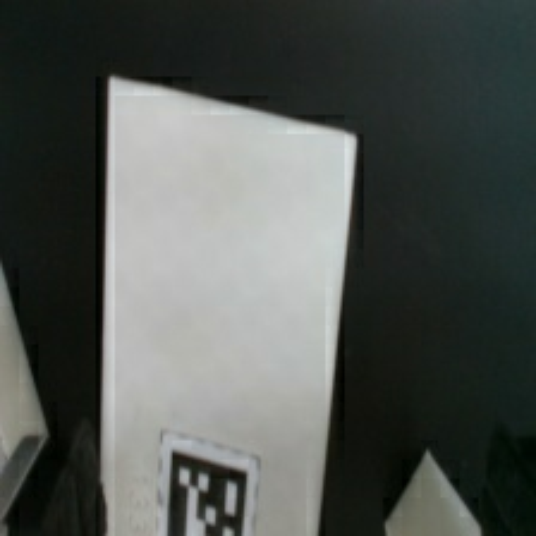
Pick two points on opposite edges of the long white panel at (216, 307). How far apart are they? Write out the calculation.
True span ≈ 6.0 cm
Opposite edges: (103, 306), (337, 310)
Span in pixels = √((337 - 103)² + (310 - 306)²) = 234 px
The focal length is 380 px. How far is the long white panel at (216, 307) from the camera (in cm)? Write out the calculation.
Depth = focal length × true span / span in pixels = 380 × 6.0 / 234 = 9.7 cm
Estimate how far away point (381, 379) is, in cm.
12.3
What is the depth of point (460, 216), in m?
0.115
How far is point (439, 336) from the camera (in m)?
0.119
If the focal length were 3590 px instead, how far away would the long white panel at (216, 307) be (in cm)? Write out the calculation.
Depth = focal length × true span / span in pixels = 3590 × 6.0 / 234 = 92.1 cm
